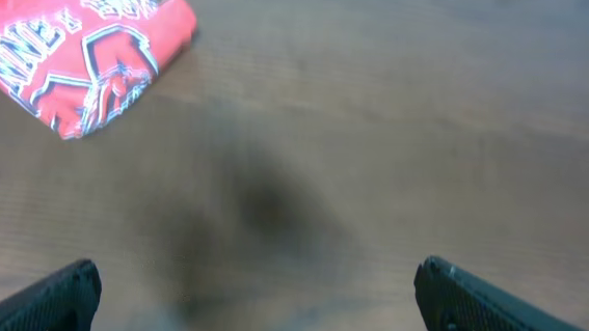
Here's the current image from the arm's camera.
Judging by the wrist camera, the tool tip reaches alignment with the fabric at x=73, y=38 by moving up.
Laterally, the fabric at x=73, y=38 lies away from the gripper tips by 176 mm to the left.
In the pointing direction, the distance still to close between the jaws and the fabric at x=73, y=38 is 263 mm.
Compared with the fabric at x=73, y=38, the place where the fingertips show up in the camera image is lower.
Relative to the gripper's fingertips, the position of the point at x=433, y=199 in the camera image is higher.
